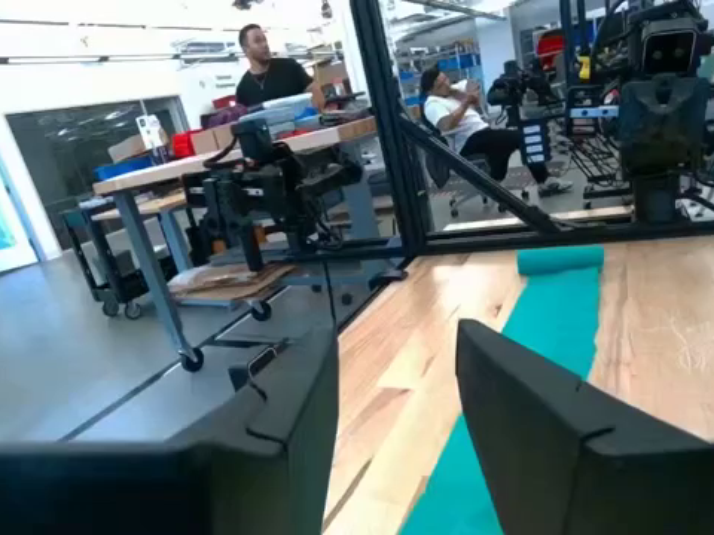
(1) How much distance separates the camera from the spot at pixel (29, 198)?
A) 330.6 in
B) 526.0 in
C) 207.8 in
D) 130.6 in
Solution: C) 207.8 in
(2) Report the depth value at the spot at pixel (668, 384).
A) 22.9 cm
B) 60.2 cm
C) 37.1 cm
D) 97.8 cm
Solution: C) 37.1 cm
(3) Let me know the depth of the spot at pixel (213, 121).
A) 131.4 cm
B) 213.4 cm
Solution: B) 213.4 cm
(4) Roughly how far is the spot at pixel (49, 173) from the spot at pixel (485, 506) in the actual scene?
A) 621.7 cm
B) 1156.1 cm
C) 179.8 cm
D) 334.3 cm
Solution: A) 621.7 cm
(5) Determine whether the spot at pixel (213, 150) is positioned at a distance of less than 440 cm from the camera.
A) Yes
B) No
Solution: A) Yes
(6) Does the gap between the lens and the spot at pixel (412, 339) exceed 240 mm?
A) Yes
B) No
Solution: A) Yes
